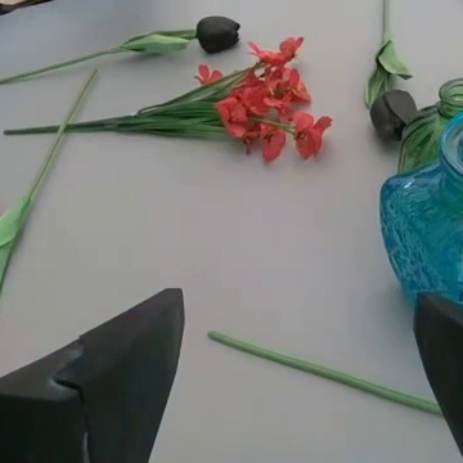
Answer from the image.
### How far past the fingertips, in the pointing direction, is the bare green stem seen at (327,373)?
10.5 centimeters

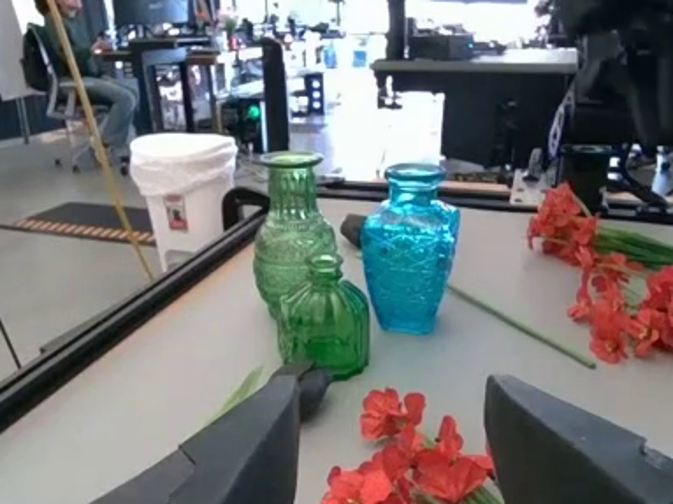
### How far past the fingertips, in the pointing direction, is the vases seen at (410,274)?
32.1 centimeters

